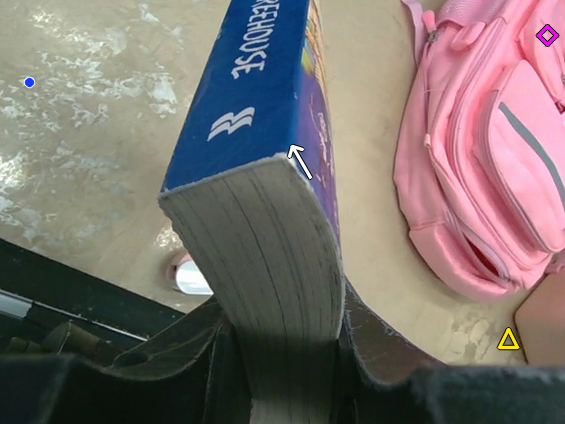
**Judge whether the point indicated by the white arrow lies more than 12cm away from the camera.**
No.

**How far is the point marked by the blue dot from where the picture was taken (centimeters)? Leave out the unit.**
30.1

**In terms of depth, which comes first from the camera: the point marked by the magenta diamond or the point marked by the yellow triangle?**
point marked by the magenta diamond

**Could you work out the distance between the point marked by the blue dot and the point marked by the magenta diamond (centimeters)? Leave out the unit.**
51.7

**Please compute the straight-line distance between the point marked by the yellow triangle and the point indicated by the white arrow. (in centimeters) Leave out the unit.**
62.7

